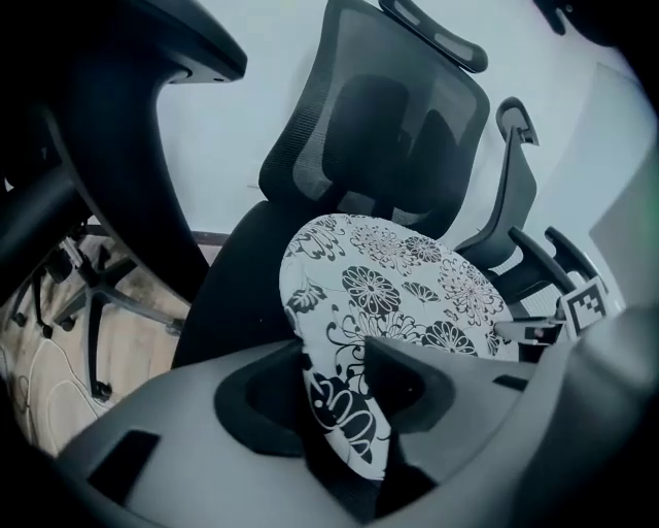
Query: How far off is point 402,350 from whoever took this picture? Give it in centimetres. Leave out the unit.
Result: 7.2
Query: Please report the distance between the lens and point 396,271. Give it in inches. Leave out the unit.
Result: 8.5
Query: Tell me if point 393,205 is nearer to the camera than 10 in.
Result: No
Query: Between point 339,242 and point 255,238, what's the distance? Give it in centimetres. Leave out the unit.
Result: 10.2
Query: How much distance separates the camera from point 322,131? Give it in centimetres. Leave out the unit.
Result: 21.4
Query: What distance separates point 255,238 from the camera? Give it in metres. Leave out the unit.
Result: 0.175
